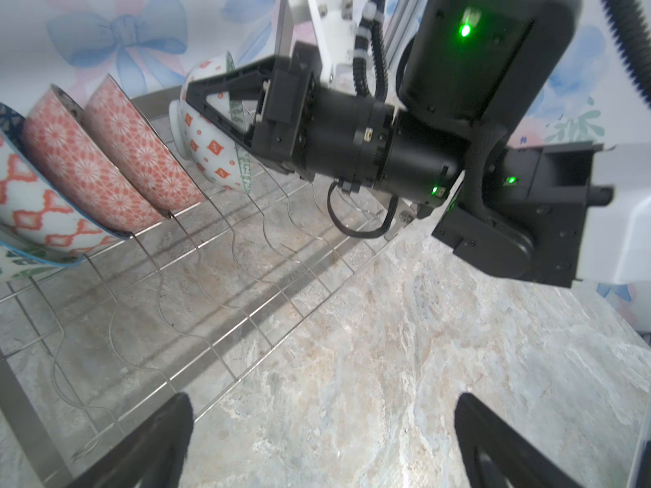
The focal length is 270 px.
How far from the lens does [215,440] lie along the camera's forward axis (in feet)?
0.78

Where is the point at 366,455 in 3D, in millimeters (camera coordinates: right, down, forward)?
(41, 196, 266)

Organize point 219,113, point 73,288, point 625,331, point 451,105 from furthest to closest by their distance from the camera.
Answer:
point 625,331, point 73,288, point 219,113, point 451,105

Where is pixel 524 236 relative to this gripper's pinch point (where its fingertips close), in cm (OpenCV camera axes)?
(11.3, -5.6, 6.1)

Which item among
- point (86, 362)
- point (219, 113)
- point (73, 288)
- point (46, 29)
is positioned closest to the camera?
point (219, 113)

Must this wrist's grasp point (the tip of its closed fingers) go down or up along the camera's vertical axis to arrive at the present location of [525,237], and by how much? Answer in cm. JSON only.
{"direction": "up", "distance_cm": 5.6}

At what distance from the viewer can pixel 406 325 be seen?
0.34 meters

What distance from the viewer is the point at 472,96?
0.14 m

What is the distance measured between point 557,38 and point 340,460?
0.32 meters

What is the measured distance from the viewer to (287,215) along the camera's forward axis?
14.31 inches

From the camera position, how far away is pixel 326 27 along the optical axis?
196mm

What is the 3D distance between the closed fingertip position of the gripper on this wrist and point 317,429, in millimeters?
208

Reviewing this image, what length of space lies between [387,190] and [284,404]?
212 mm

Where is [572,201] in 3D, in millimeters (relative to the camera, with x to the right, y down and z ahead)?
(123, -20, 136)

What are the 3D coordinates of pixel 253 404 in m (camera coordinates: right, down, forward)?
(-0.069, 0.144, 0.259)

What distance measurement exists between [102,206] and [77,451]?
0.18 m

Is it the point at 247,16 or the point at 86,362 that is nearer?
the point at 86,362

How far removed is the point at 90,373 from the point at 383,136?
0.993 feet

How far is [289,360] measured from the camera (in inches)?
11.22

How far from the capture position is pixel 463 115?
14.7 centimetres

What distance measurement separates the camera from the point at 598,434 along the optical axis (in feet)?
1.14

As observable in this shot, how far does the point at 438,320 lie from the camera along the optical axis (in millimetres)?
357

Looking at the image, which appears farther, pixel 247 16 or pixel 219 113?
pixel 247 16

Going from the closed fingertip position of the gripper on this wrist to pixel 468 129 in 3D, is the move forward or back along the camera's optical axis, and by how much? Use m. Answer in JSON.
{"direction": "forward", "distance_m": 0.058}

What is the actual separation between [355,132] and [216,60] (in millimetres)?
136

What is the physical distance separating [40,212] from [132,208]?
50 millimetres

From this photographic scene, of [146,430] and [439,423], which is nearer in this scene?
[146,430]
